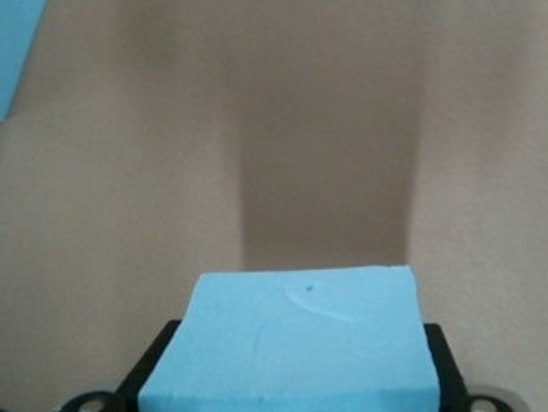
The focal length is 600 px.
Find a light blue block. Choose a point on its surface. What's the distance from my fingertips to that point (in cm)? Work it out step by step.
Where the fingertips would meet: at (303, 373), depth ≈ 16.4 cm
Light blue block: at (290, 398), depth ≈ 11.5 cm
Forward = object depth - fingertip depth = 11.5 - 16.4 = -4.9 cm
Right of the fingertips ≈ 0.1 cm
Down from the fingertips ≈ -1.4 cm
Total distance = sqrt(forward^2 + right^2 + down^2) = sqrt((-4.9)^2 + 0.1^2 + (-1.4)^2) = 5.1 cm
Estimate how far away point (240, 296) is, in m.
0.15
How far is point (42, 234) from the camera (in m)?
0.24
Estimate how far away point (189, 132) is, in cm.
22.8
